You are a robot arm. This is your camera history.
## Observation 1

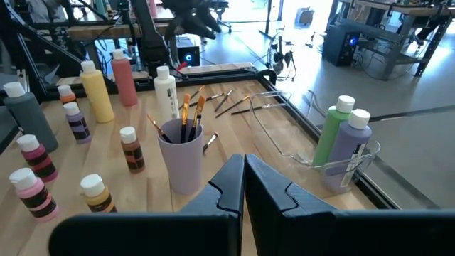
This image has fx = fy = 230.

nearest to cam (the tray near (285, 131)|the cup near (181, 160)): The cup
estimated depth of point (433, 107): 94.4 in
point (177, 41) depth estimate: 98.3 in
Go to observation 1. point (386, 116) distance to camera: 88.1 in
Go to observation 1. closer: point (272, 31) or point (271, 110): Point (271, 110)
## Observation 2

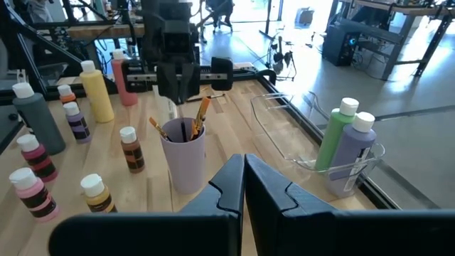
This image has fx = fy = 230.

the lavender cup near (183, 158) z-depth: 15.1 in
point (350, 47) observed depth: 121.7 in
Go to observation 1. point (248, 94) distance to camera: 30.5 in
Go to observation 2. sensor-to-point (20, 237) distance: 14.1 in
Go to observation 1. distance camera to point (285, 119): 25.7 in
